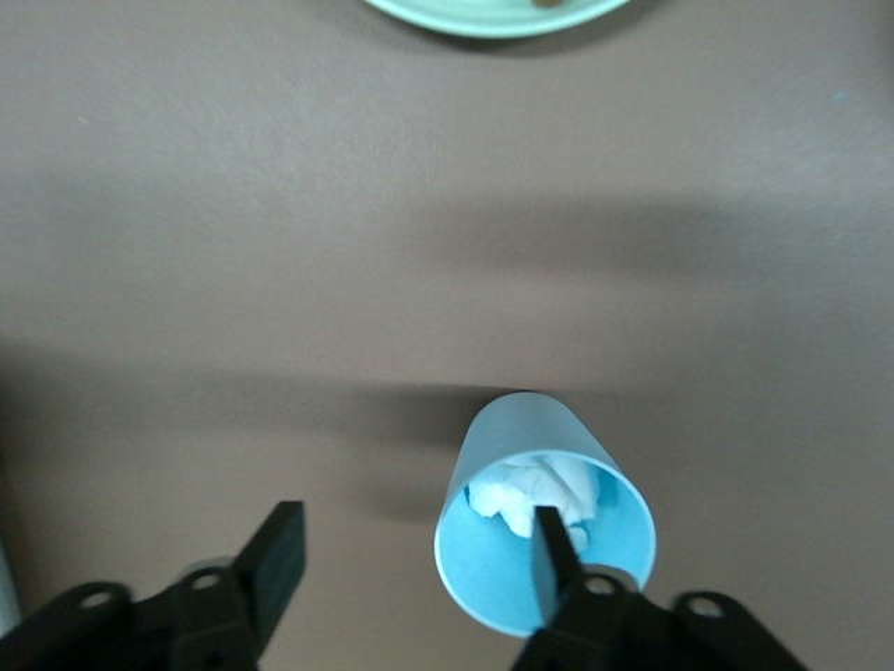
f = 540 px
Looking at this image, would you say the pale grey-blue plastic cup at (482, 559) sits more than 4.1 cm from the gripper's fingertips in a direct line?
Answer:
yes
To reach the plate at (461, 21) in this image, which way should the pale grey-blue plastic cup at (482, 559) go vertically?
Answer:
up
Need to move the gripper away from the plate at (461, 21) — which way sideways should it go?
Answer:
left
